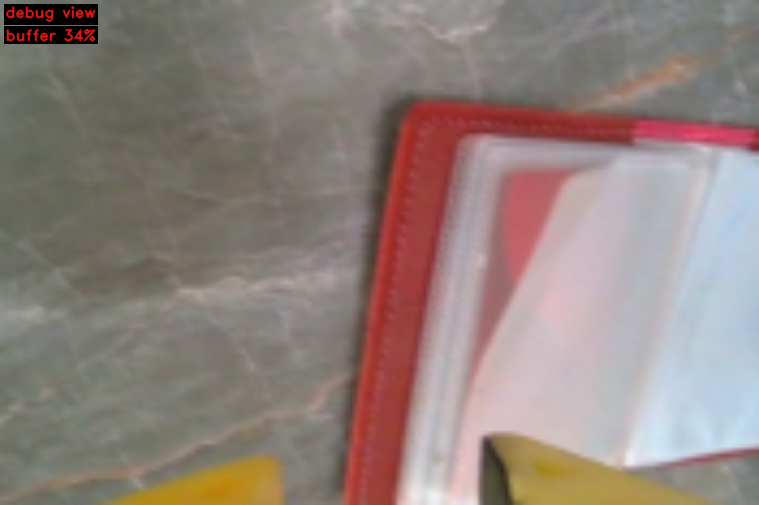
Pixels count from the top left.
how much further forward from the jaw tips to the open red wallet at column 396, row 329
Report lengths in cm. 5 cm ahead.
